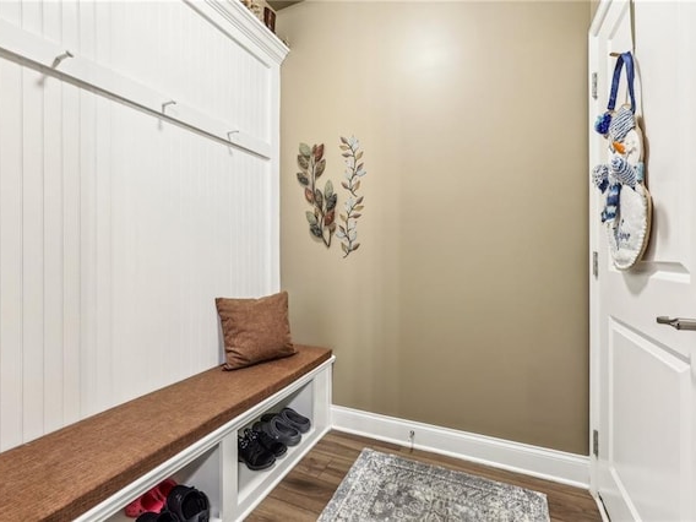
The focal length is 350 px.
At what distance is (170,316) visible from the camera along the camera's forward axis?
5.39 feet

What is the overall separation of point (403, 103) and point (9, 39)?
5.40ft

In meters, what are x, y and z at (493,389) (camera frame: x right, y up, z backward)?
(0.77, -0.68, -1.81)

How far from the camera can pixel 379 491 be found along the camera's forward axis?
160 centimetres

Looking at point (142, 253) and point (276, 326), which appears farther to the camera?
point (276, 326)

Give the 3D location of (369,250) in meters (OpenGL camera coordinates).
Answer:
(0.13, 0.06, -2.09)

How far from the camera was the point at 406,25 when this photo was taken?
198cm

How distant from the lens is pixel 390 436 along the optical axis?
2.04 meters

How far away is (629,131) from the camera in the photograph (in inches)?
41.2

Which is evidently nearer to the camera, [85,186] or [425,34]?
[85,186]

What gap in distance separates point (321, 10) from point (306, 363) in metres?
2.20

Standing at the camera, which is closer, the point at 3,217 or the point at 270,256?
the point at 3,217

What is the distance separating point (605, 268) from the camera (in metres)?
1.41

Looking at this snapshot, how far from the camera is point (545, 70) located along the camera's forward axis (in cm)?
168

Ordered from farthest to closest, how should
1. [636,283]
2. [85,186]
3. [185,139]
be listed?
[185,139], [85,186], [636,283]

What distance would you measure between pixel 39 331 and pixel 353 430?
5.39 ft

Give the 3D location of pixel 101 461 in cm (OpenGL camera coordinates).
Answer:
(-74, -60, -105)

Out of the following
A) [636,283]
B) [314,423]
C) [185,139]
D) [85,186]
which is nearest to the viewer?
[636,283]

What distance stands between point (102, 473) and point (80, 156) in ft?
3.53

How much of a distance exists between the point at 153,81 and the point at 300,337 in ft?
5.23

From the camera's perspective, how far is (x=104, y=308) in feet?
4.53

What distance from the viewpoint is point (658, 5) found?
918mm

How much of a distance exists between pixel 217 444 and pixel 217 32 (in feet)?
6.68
